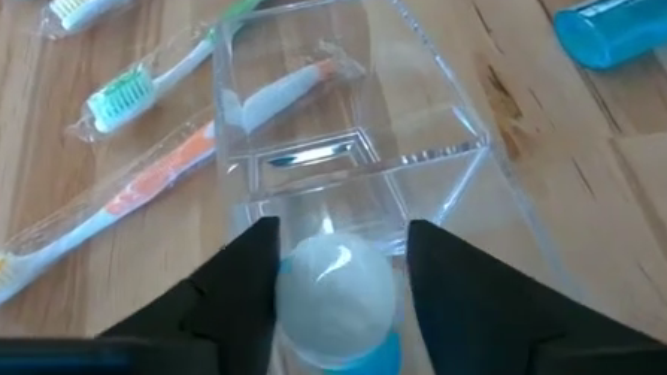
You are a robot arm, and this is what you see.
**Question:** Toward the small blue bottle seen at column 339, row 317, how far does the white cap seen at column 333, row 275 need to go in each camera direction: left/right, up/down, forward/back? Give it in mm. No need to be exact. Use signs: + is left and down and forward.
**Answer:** [-1, +7, -2]

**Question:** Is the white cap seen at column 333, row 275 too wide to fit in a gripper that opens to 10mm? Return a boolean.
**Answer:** True

